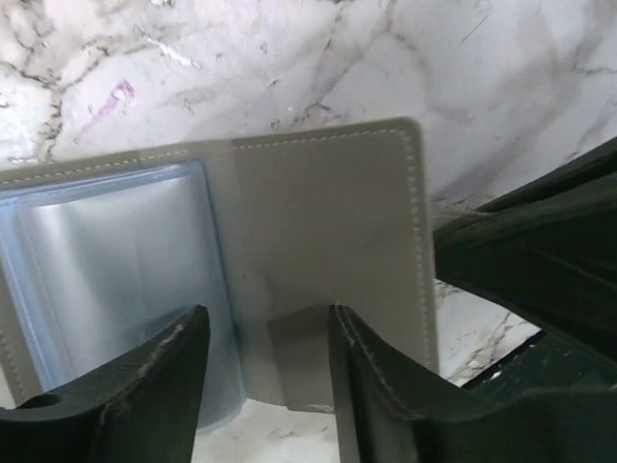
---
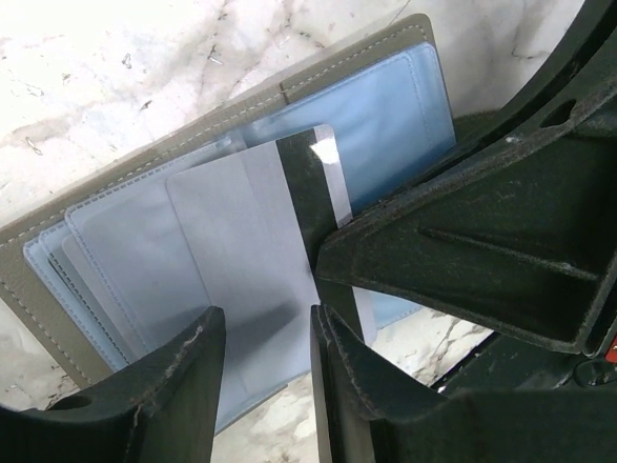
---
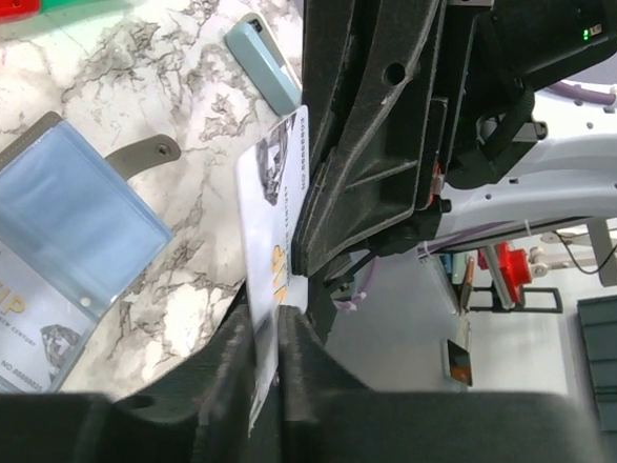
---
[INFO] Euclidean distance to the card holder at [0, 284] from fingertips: 16 centimetres.
